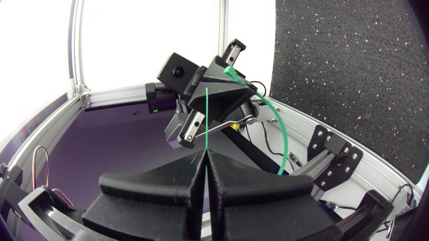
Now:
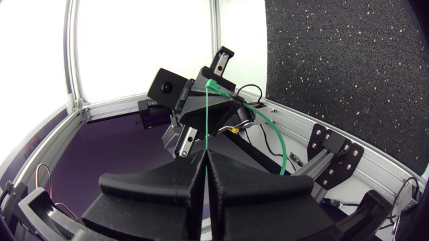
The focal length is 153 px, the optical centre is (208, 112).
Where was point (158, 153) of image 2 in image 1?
[155, 145]
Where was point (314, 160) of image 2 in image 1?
[314, 160]
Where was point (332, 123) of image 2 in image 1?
[333, 126]
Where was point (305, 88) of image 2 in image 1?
[310, 89]
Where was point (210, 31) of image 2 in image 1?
[218, 27]
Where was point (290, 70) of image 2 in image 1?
[296, 71]
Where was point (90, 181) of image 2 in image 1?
[85, 169]
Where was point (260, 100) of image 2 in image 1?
[263, 98]
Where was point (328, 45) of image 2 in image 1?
[335, 49]
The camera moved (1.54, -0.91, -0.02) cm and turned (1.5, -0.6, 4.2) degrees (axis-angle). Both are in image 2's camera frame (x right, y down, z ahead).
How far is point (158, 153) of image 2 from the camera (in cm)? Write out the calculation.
Same point in image 1: (155, 145)
Lens distortion: small
Without the rotation = (155, 145) rotated by (-1.5, 0.6, -4.2) degrees = (159, 153)
Shift in x = 159 − 158 = 1 px, too small to triangulate
Depth ≈ 211.7 cm
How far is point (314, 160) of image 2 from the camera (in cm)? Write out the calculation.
Same point in image 1: (314, 160)
Lens distortion: too large to triangulate
Depth ≈ 22.8 cm
